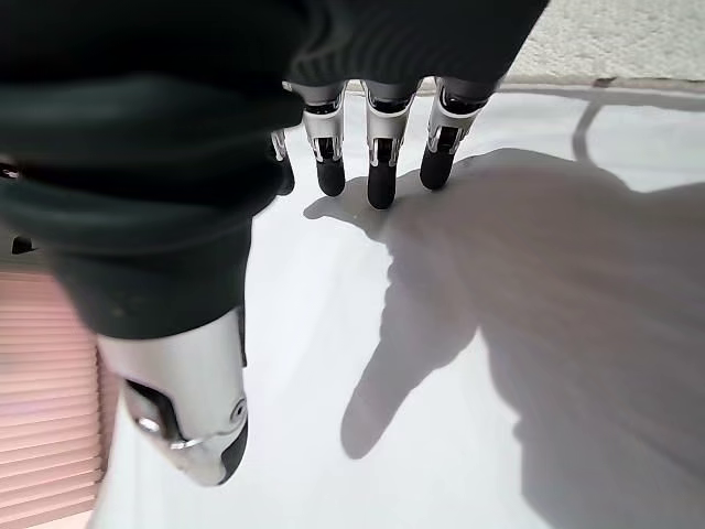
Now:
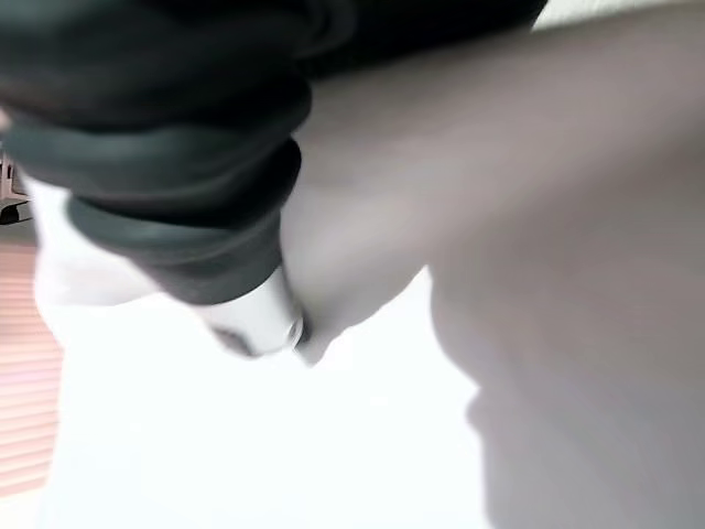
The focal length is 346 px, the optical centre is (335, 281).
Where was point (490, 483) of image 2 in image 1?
out of view
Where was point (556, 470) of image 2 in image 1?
out of view
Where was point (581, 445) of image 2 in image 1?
out of view
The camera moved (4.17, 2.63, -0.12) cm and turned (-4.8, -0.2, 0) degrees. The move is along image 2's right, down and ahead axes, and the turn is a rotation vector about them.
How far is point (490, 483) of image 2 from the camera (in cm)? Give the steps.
Match in image 1: out of view, so can't triangulate
Estimated depth ~ 12.1 cm
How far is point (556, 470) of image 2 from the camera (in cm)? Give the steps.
Match in image 1: out of view, so can't triangulate
Estimated depth ~ 12.8 cm
